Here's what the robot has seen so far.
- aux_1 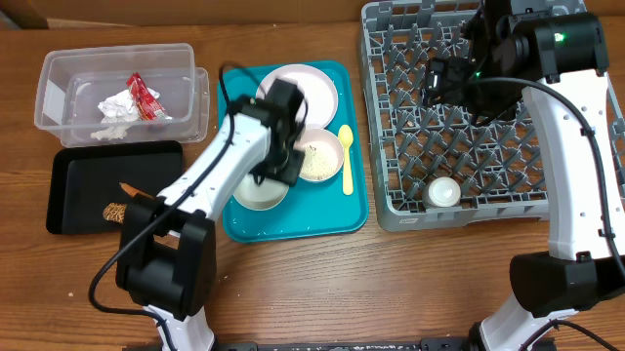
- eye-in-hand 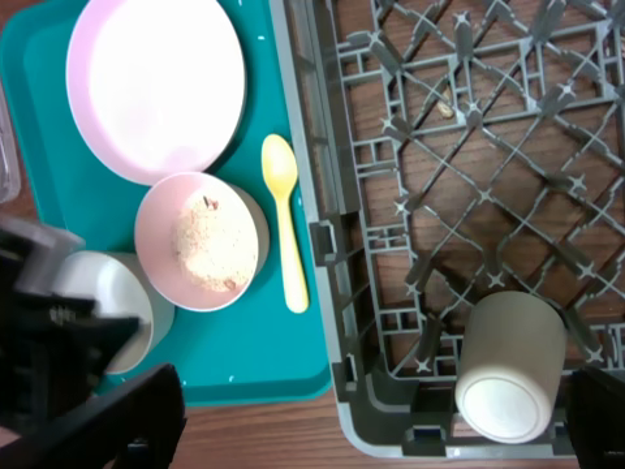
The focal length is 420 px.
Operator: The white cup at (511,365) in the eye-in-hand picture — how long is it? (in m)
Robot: 0.10
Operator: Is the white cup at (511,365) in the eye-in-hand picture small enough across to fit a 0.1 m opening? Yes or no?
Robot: yes
